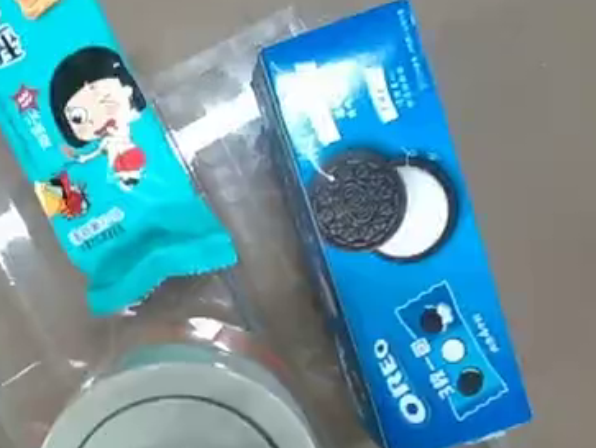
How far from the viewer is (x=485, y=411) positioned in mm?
262

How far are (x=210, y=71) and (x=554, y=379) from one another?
24.6 cm

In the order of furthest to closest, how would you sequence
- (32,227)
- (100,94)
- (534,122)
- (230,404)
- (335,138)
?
(534,122)
(32,227)
(335,138)
(100,94)
(230,404)

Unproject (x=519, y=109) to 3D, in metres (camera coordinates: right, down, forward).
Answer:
(0.113, -0.058, 0.354)

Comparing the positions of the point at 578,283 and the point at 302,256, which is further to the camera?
the point at 578,283

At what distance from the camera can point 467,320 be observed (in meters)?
0.261

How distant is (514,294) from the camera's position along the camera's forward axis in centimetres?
35.3

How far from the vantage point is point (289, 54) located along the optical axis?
0.829 ft

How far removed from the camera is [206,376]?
154 mm

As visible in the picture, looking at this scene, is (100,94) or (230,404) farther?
(100,94)

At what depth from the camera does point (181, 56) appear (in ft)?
1.076

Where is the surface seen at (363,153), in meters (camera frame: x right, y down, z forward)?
(0.025, -0.027, 0.256)

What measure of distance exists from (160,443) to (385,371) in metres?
0.130

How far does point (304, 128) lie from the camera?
253mm

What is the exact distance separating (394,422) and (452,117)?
167mm

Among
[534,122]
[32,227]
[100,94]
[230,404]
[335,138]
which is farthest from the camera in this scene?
[534,122]

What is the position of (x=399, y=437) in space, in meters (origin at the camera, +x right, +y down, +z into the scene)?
(0.041, 0.087, 0.258)

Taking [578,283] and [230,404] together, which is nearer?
[230,404]

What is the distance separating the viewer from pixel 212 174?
330 millimetres

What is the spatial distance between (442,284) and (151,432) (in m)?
0.148

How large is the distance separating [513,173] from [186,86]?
176 millimetres

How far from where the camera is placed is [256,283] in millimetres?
332

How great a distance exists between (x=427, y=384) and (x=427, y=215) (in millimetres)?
68
